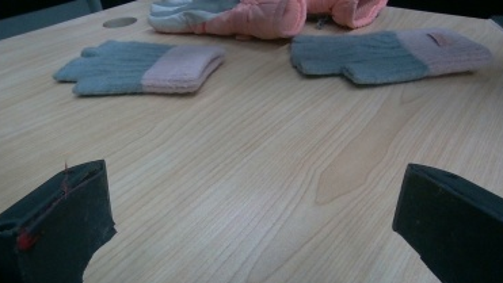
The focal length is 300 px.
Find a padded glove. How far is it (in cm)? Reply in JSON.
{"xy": [266, 19], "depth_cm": 30.4}
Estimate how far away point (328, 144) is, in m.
0.195
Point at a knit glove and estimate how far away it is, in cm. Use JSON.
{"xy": [119, 68], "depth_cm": 28.2}
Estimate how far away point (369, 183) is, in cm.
16.6
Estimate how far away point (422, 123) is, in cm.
20.5
